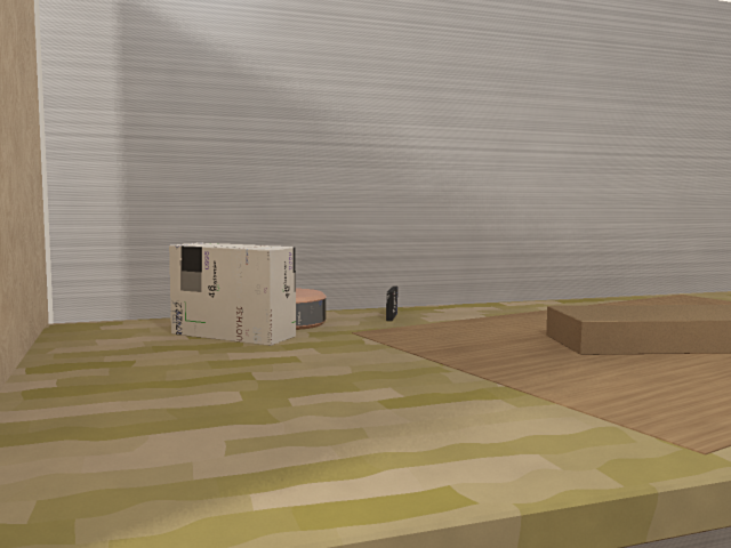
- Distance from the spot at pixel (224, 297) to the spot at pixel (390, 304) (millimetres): 202 mm
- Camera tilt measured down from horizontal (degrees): 7 deg
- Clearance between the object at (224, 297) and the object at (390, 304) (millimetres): 132 mm
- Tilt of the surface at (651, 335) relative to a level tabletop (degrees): 90 deg
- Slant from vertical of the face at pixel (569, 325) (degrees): 0 deg
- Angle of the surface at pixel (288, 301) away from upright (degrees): 0 deg
